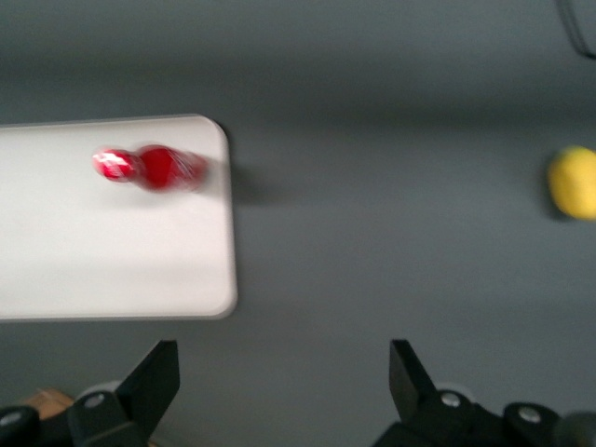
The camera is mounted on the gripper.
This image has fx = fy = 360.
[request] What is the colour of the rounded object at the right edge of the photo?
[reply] Yellow.
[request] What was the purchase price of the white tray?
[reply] The price of the tray cannot be determined from the photo.
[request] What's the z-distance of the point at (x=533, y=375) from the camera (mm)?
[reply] approx. 479 mm
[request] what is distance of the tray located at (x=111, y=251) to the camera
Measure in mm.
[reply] approx. 493 mm
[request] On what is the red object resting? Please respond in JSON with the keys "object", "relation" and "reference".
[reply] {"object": "red object", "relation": "on", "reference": "white tray"}
